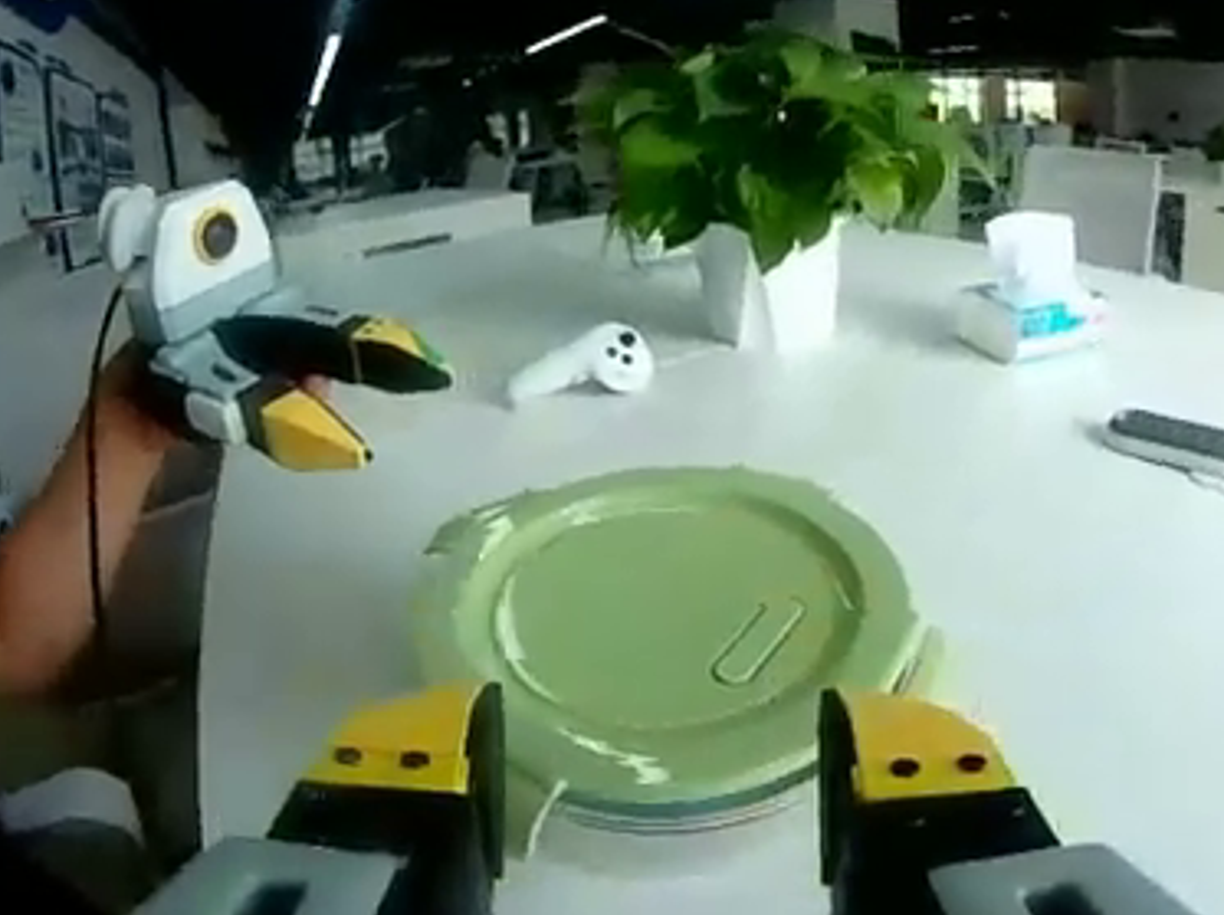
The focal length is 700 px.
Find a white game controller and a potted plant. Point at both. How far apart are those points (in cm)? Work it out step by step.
White game controller: pixel (582, 362), depth: about 59.2 cm
Potted plant: pixel (779, 165), depth: about 57.3 cm
Difference across the image: about 23.8 cm
Depth difference = 59.2 - 57.3 = 1.9 cm
Total distance = sqrt(difference across the image^2 + depth difference^2) = sqrt(23.8^2 + 1.9^2) = 23.9 cm
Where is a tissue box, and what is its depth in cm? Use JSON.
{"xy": [1025, 296], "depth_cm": 59.6}
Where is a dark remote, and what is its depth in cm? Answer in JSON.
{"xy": [1182, 437], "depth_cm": 39.2}
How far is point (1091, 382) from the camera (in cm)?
54.1
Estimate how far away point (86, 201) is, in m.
2.835
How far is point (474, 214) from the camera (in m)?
3.044
